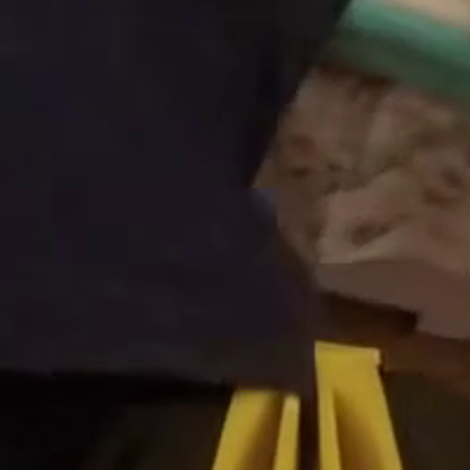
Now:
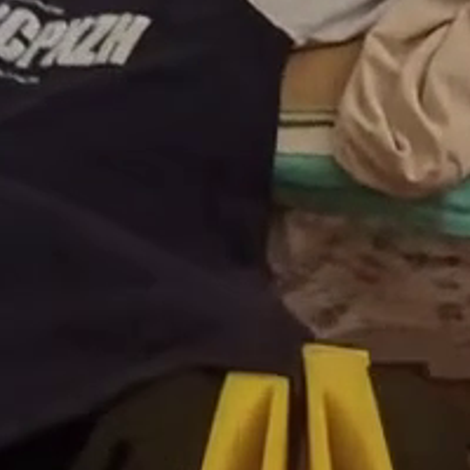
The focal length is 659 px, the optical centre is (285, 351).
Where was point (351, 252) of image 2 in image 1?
[435, 162]
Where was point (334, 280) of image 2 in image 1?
[393, 193]
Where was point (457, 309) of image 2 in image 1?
out of view
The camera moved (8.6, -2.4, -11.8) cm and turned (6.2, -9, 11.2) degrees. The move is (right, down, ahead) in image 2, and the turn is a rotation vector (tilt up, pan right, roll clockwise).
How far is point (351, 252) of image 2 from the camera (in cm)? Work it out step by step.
Same point in image 1: (435, 162)
Lens distortion: too large to triangulate
Depth ≈ 52.4 cm
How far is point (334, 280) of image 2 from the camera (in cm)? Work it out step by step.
Same point in image 1: (393, 193)
Lens distortion: small
Without the rotation = (393, 193) rotated by (-6.2, 9, -11.2) degrees = (472, 234)
Shift in x = 472 - 334 = 138 px
Pixels from centre = 472 - 285 = 187 px
Depth = (focal length × move right - pixels from centre × move ahead) / shift = (659 × 8.6 - 187 × (-11.8)) / 138 = (5667.4 - (-2206.6)) / 138 = 7874 / 138 = 57.1 cm
